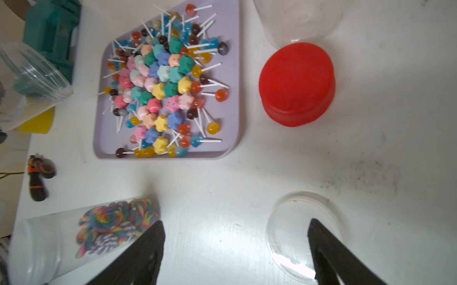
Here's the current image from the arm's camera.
Q1. From the camera's view, is my hand to the right of the translucent round lid @ column 289, row 220?
A. Yes
B. No
A1. B. No

Q2. Relative to the gripper, is the lilac tray @ column 224, row 112 on the left side?
A. Yes
B. No
A2. A. Yes

Q3. Should the robot move its gripper left or right to get away from the red lid @ column 297, row 75?
A. left
B. right
A3. A. left

